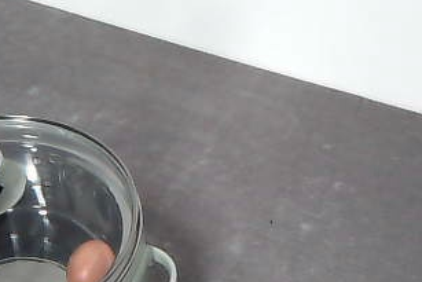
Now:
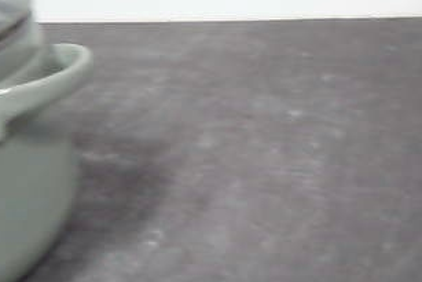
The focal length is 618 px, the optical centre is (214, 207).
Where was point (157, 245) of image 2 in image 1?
out of view
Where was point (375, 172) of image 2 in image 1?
out of view
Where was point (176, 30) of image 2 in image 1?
[228, 76]
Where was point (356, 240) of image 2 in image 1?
out of view
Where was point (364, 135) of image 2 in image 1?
[349, 269]
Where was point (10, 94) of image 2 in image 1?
out of view
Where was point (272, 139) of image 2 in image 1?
[284, 255]
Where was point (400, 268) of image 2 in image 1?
out of view
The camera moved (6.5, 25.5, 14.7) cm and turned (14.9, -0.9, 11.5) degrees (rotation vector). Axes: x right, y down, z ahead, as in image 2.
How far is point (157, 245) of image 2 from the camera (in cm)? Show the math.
In image 1: out of view, so can't triangulate
Estimated depth ~ 37.4 cm
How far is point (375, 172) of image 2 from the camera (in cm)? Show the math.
In image 1: out of view, so can't triangulate
Estimated depth ~ 42.4 cm
